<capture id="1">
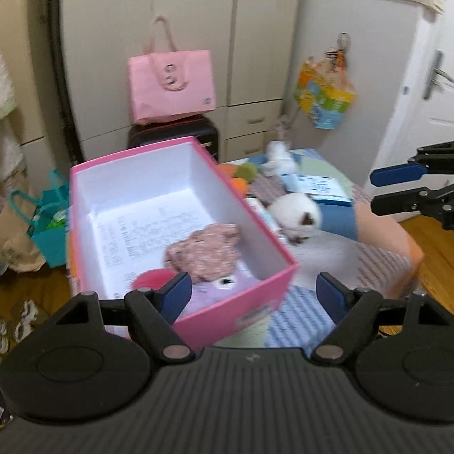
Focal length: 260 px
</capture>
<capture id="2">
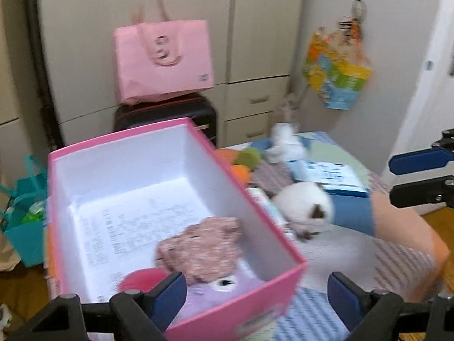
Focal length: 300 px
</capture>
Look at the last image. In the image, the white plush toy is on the right.
